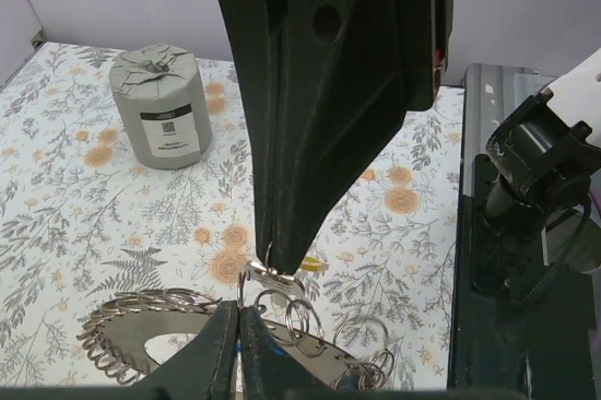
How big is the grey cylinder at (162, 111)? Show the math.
True span ≈ 14.9 cm
Endpoints: (147, 47), (177, 168)
Span in the image = √((177 − 147)² + (168 − 47)²) = 125 px
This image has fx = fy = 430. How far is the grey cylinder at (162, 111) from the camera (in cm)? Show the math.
Depth = focal length × true span ÷ span in the image = 430 × 14.9 ÷ 125 = 51.3 cm
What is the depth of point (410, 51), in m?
0.144
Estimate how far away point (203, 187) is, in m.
0.547
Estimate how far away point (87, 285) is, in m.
0.481
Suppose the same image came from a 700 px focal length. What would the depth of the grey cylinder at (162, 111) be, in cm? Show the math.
Depth = focal length × true span ÷ span in the image = 700 × 14.9 ÷ 125 = 83.4 cm
